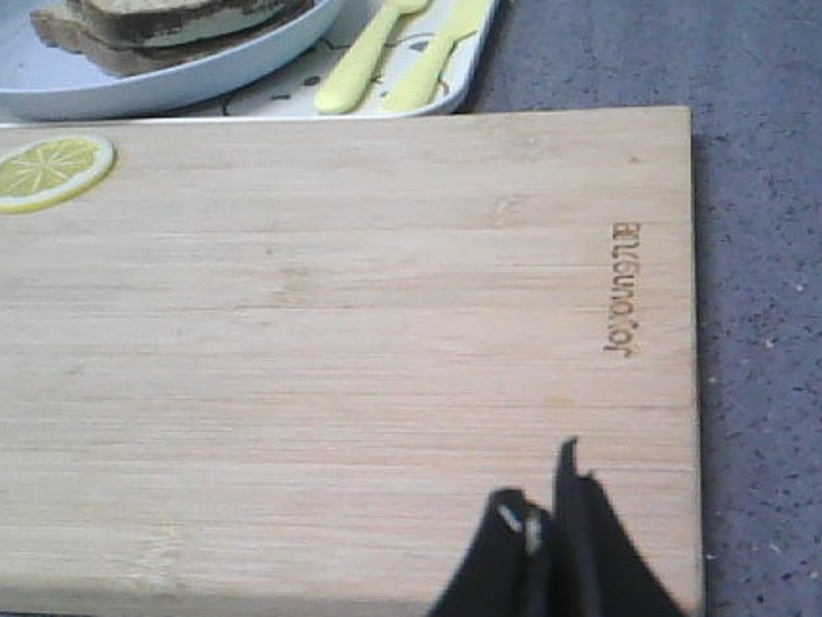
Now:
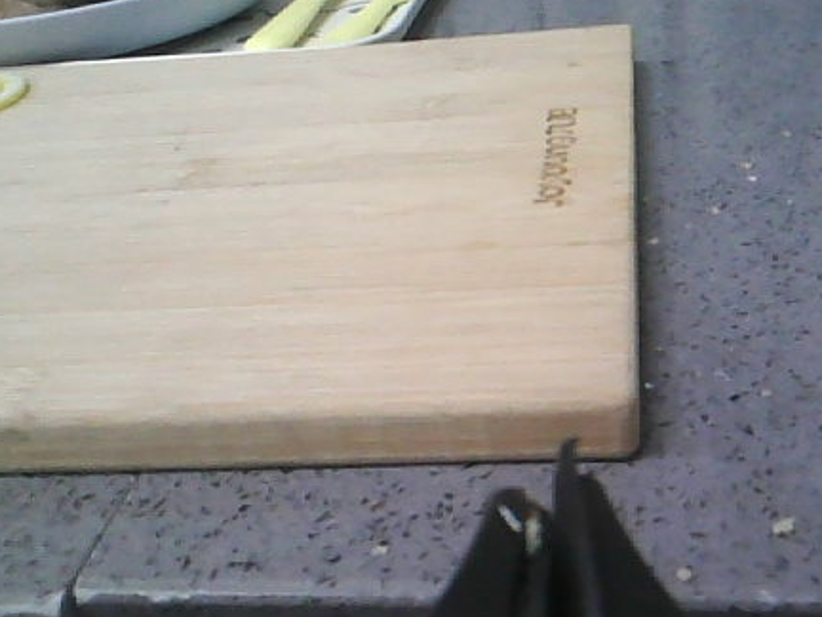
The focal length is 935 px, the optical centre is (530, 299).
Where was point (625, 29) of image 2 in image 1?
[683, 112]
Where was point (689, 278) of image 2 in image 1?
[745, 429]
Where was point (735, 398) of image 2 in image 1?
[787, 579]
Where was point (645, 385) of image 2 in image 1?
[708, 559]
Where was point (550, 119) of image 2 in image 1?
[616, 236]
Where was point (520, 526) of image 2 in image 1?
on the gripper
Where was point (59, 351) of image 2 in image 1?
[196, 507]
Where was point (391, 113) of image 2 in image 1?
[464, 216]
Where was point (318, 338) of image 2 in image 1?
[421, 507]
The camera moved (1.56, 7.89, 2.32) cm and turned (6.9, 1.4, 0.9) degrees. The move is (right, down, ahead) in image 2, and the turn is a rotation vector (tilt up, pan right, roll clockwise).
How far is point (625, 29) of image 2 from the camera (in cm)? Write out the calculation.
Match in image 1: (683, 112)
Lens distortion: small
Corrected for the turn = (683, 112) rotated by (-6.9, -1.4, -0.9) degrees = (655, 225)
Shift in y = 225 - 29 = 196 px
Pixels from centre = 225 - 299 = -74 px
Depth = (focal length * move down - pixels from centre * move ahead) / shift = (935 * 7.89 - (-74) * 2.32) / 196 = (7377.15 - (-171.68)) / 196 = 7548.83 / 196 = 38.5 cm
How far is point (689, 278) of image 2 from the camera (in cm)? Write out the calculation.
Match in image 1: (745, 429)
Lens distortion: small
Corrected for the turn = (745, 429) rotated by (-6.9, -1.4, -0.9) degrees = (729, 542)
Shift in y = 542 - 278 = 264 px
Pixels from centre = 542 - 299 = 243 px
Depth = (focal length * move down - pixels from centre * move ahead) / shift = (935 * 7.89 - 243 * 2.32) / 264 = (7377.15 - 563.76) / 264 = 6813.39 / 264 = 25.8 cm
